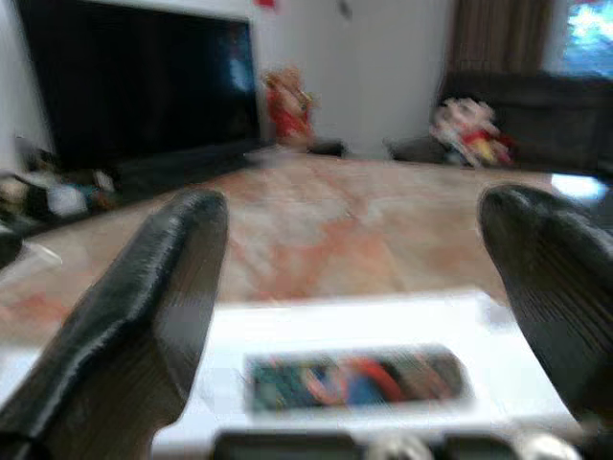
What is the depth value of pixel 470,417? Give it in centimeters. approx. 22.1 centimeters
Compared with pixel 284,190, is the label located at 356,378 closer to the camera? yes
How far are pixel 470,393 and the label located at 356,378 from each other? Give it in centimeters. approx. 6.8 centimeters
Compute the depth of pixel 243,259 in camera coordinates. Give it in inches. approx. 18.2 inches
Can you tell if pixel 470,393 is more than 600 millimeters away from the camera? no
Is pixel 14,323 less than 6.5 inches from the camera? no
